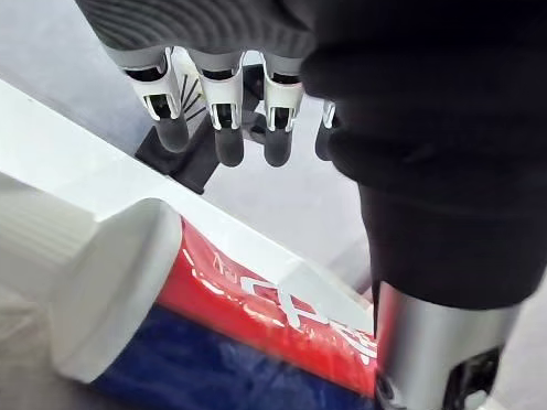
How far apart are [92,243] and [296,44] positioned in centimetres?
8.3

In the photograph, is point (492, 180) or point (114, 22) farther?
point (114, 22)

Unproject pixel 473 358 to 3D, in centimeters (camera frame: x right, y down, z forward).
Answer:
(4.2, 3.2, 6.7)

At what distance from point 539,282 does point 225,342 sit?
0.235 feet

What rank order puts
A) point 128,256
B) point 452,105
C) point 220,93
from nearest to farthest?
1. point 452,105
2. point 128,256
3. point 220,93

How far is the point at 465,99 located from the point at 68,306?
0.346ft

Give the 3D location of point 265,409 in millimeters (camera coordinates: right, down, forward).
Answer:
(-3, 67, 108)

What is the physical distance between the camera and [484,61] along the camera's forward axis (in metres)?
0.040

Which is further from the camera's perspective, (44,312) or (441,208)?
(44,312)

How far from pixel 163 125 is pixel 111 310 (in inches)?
4.50

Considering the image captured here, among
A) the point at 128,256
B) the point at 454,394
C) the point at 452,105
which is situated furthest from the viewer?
the point at 128,256

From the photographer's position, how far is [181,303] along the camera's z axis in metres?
0.087

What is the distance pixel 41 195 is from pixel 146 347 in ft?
0.208

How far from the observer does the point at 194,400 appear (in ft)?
0.299

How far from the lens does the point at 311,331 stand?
0.101m

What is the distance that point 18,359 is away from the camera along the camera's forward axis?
0.248 ft

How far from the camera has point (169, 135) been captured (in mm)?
186

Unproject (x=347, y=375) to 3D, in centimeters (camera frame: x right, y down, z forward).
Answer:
(2.3, 5.2, 9.9)

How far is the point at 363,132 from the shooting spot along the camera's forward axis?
2.24 inches

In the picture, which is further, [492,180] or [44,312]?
[44,312]

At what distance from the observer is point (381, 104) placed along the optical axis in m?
0.050

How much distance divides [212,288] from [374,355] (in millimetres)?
59

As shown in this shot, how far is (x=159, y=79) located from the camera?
0.470 ft
